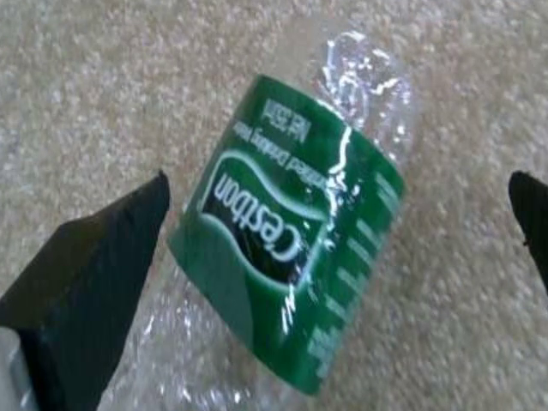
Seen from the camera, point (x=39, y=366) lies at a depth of 7.2 cm.
